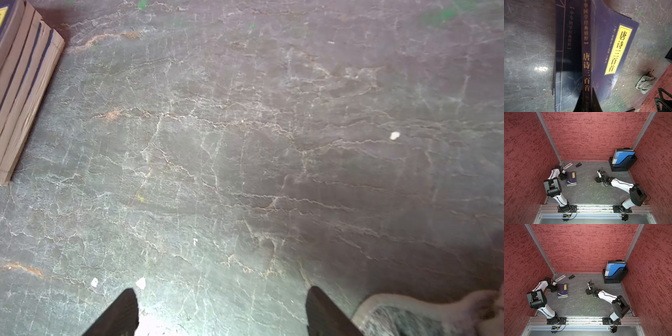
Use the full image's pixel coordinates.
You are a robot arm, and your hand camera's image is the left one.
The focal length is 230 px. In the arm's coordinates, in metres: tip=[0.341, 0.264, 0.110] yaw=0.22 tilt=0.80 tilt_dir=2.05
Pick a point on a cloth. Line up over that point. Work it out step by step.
Cloth: pixel (430, 333)
Going straight down, the gripper lands at: (253, 279)
Gap right in the image ≈ 0.108 m
Gap up in the image ≈ -0.024 m
Image right, in the arm's axes = (cos(yaw), sin(yaw)) = (cos(0.22), sin(0.22)) = (0.976, 0.218)
Image up, in the arm's axes = (-sin(yaw), cos(yaw)) = (-0.218, 0.976)
Move = gap right * image right + gap up * image up = 0.108 * (0.976, 0.218) + (-0.024) * (-0.218, 0.976) = (0.111, 0.000) m
Goal = tip + move = (0.341, 0.264) + (0.111, 0.000) = (0.452, 0.264) m
Length of the move = sqrt(0.111^2 + 0.000^2) = 0.111 m
Lined up to begin with (within 0.02 m)? 0.111 >= 0.02, so no
